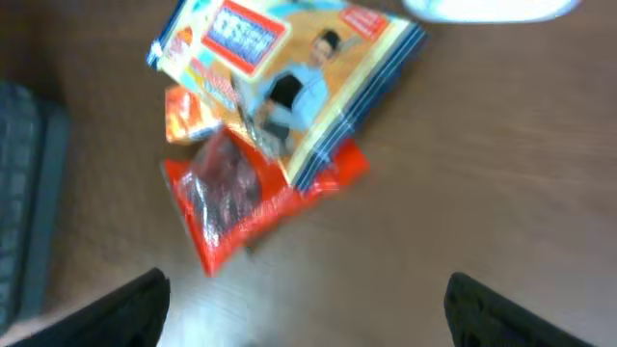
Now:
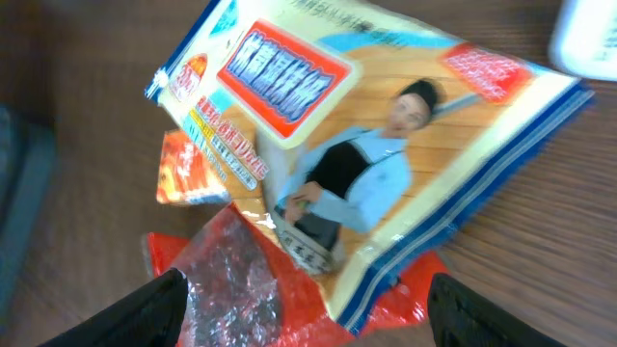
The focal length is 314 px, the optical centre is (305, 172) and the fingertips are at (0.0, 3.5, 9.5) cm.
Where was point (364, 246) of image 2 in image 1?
[305, 138]
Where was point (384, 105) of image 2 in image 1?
[307, 48]
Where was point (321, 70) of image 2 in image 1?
[268, 30]
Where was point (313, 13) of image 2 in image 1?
out of view
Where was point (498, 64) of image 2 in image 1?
[369, 16]
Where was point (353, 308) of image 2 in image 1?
[302, 177]
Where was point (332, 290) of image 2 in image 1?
[288, 167]
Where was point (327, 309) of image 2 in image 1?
[286, 179]
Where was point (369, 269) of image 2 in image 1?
[310, 152]
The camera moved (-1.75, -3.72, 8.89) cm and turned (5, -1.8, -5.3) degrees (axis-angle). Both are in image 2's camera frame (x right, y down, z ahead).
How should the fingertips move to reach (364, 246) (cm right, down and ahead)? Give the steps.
Same point in image 1: (305, 138)
Lens distortion: small
Corrected for the turn = (305, 138) rotated by (-5, 1.8, 5.3) degrees = (317, 166)
Shift in y = 166 - 246 = -80 px
Pixels from centre = 166 - 172 = -6 px
Depth = (focal length * move down - pixels from centre * move ahead) / shift = (314 * (-3.72) - (-6) * 8.89) / (-80) = (-1168.08 - (-53.34)) / (-80) = -1114.74 / (-80) = 13.9 cm
Right of the camera = (x - centre x) * depth / focal length = (364 - 305) * 13.9 / 314 = 2.6 cm
Down from the camera = (y - centre y) * depth / focal length = (246 - 172) * 13.9 / 314 = 3.3 cm
Offset = (right, down, depth) - fingertips = (2.6, 3.3, 13.9) - (0.0, 3.5, 9.5) = (2.6, -0.2, 4.4) cm
Between the fingers? no
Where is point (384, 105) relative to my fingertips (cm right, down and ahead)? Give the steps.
Same point in image 1: (307, 48)
Lens distortion: small
Corrected for the turn = (307, 48) rotated by (-5, 1.8, 5.3) degrees = (327, 80)
Shift in x = 327 - 384 = -57 px
Pixels from centre = 327 - 305 = 22 px
Depth = (focal length * move right - pixels from centre * move ahead) / shift = (314 * (-1.75) - 22 * 8.89) / (-57) = (-549.5 - 195.58) / (-57) = -745.08 / (-57) = 13.1 cm
Right of the camera = (x - centre x) * depth / focal length = (384 - 305) * 13.1 / 314 = 3.3 cm
Down from the camera = (y - centre y) * depth / focal length = (105 - 172) * 13.1 / 314 = -2.8 cm
Offset = (right, down, depth) - fingertips = (3.3, -2.8, 13.1) - (0.0, 3.5, 9.5) = (3.3, -6.3, 3.6) cm
Between the fingers? no
